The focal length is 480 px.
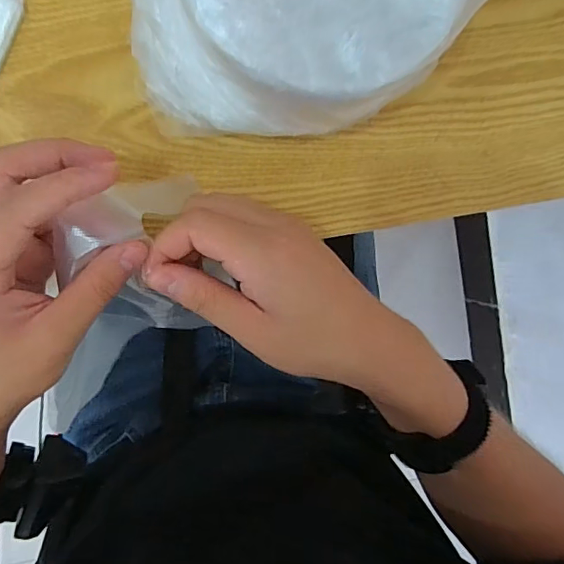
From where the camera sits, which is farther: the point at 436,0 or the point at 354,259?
the point at 354,259

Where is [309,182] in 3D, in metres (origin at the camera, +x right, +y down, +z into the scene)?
(0.015, -0.064, 0.311)

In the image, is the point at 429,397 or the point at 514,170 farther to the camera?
the point at 514,170

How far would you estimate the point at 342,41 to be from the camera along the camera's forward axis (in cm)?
22.1

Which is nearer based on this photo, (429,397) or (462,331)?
(429,397)

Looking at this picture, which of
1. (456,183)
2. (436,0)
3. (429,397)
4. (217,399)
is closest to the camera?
(436,0)

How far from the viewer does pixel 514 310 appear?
1.109 meters

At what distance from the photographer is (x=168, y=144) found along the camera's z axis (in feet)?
0.954

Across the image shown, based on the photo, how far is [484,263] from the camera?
1156 millimetres

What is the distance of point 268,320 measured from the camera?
237 millimetres

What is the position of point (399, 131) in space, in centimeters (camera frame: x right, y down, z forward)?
(7.4, -9.9, 32.2)

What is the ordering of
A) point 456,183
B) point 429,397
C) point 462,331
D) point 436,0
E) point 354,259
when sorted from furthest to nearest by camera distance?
point 462,331 > point 354,259 > point 456,183 > point 429,397 > point 436,0

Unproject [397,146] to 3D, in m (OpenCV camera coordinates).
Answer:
(0.072, -0.089, 0.322)

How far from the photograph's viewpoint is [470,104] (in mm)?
331

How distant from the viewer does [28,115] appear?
0.271m

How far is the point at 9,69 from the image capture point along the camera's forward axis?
10.44 inches

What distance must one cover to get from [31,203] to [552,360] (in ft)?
3.555

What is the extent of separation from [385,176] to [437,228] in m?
0.965

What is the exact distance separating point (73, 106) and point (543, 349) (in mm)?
1044

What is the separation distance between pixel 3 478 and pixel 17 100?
0.229m

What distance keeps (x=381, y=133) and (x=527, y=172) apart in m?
0.107

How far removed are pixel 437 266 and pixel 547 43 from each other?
0.957 meters

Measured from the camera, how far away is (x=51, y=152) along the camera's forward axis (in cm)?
20.5
